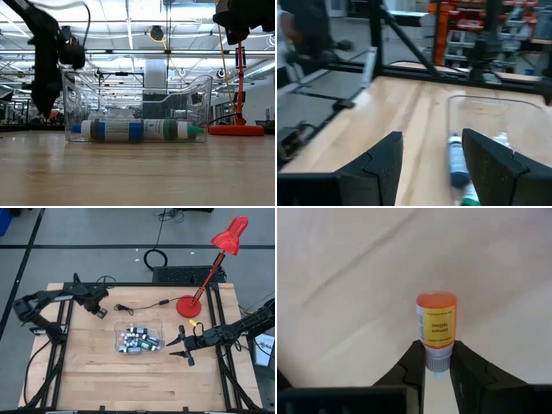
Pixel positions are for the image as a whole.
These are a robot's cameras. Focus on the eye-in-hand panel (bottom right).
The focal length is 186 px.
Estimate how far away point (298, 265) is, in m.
0.131
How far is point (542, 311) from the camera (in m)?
0.121
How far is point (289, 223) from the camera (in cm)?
12.3
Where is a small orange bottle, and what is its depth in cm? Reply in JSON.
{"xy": [437, 325], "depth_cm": 8.3}
